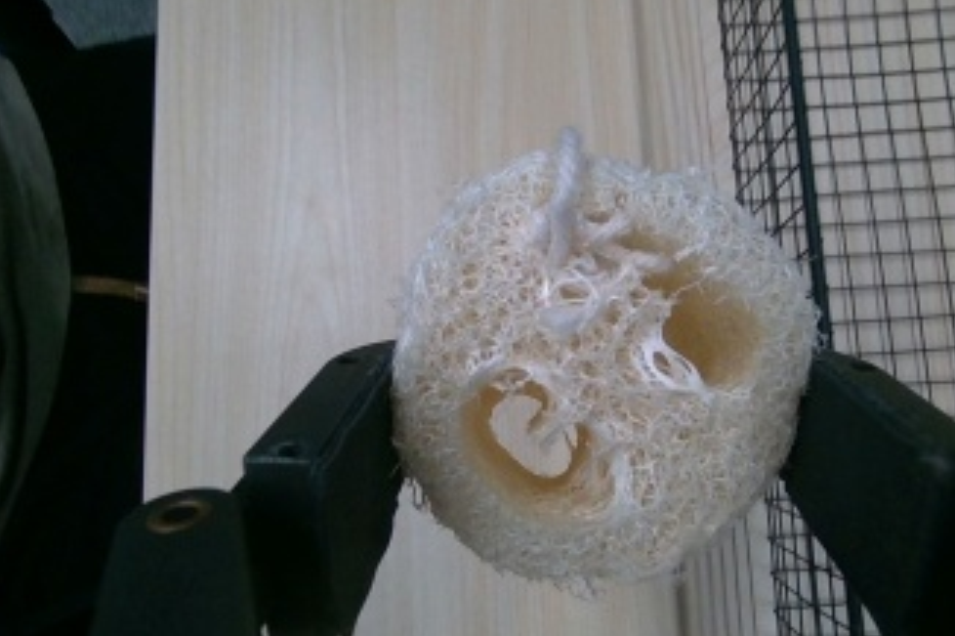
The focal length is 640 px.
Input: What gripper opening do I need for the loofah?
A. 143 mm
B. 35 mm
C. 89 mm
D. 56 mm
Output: D.
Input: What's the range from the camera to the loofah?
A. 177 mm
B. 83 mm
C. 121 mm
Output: B.
